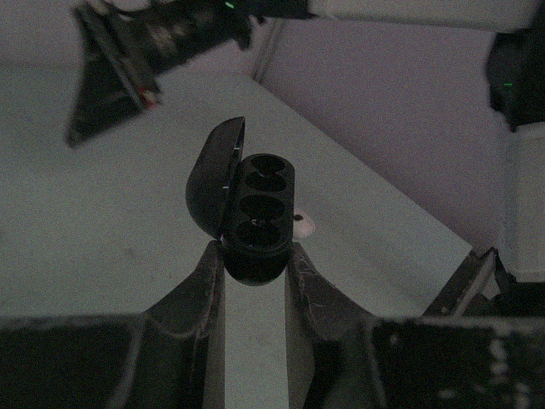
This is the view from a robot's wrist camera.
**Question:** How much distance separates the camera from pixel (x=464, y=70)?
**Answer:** 72.4 cm.

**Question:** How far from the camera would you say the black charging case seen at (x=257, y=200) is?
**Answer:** 13.2 cm.

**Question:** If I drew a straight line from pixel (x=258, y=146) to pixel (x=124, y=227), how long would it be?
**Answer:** 35.3 cm.

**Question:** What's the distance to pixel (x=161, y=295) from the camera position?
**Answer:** 37.4 cm.

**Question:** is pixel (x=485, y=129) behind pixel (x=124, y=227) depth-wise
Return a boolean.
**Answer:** True

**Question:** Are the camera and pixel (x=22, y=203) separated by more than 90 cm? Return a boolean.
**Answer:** False

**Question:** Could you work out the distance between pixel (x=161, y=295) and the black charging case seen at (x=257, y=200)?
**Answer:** 28.3 cm.

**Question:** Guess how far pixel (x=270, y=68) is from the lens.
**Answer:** 101.1 cm.

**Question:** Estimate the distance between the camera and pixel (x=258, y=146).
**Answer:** 71.2 cm.

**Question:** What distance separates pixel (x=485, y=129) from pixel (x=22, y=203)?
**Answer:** 78.4 cm.

